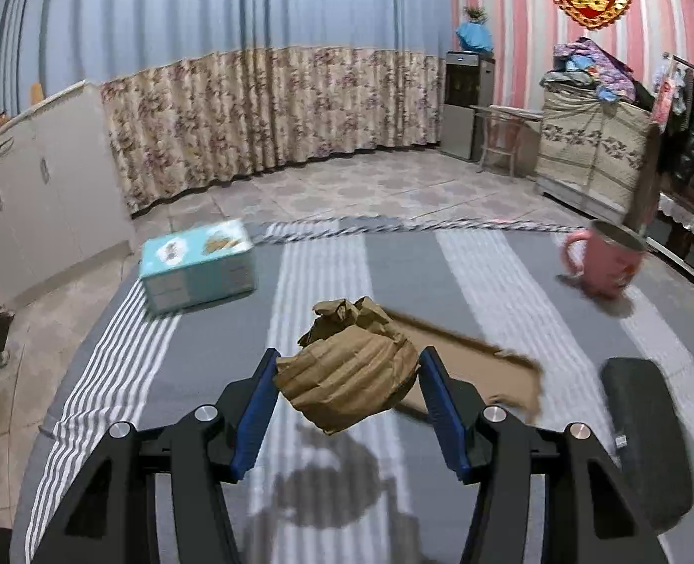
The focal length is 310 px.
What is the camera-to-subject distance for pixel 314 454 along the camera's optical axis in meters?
0.161

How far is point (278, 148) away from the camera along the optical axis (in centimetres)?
211.2

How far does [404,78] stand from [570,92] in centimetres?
144.8

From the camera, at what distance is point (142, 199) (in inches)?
65.99

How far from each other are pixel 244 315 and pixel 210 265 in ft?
0.177

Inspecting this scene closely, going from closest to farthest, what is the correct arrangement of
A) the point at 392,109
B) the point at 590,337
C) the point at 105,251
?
the point at 590,337 → the point at 105,251 → the point at 392,109

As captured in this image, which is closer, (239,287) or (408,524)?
(408,524)

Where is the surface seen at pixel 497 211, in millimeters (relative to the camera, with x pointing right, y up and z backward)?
(871, 404, -1602)

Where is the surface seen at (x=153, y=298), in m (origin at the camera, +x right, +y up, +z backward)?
(-0.176, -0.016, -0.240)

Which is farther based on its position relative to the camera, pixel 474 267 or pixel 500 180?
pixel 500 180

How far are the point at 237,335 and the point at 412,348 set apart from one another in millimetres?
171

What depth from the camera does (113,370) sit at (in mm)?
195

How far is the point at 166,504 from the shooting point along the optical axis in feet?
0.402

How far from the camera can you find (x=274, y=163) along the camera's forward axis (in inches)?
86.20

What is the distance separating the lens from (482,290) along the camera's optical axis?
28.1 centimetres

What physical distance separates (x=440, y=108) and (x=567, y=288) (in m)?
2.894

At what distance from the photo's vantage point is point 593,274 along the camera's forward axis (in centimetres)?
25.8

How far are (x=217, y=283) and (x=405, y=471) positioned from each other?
22.0cm

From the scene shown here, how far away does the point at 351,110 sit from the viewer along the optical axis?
7.392 ft

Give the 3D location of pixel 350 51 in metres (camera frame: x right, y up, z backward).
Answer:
(0.028, 1.816, -1.927)

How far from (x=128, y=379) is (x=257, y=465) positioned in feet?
0.421

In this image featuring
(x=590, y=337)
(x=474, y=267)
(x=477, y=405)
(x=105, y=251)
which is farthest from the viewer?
(x=105, y=251)

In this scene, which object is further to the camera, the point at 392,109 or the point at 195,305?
the point at 392,109
